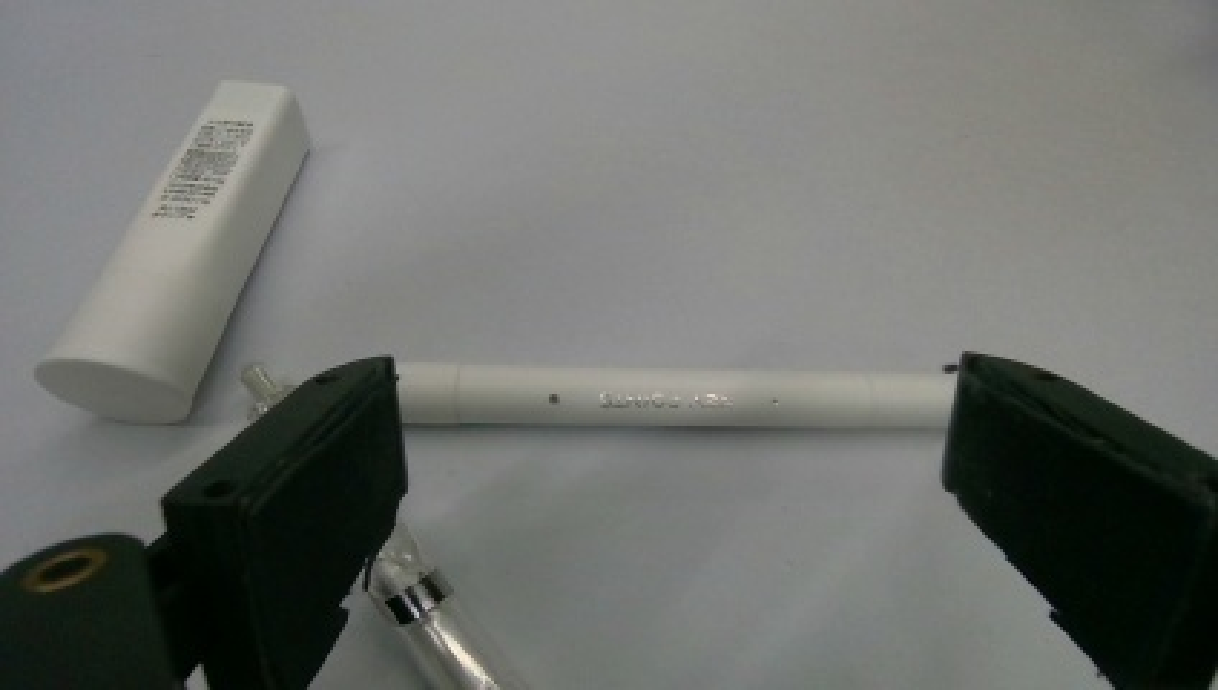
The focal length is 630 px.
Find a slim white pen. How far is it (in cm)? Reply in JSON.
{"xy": [676, 398], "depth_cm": 13.9}
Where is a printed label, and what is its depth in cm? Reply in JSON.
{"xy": [202, 168], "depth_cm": 14.2}
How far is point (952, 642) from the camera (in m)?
0.122
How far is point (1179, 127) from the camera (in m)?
0.227
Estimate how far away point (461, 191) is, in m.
0.174
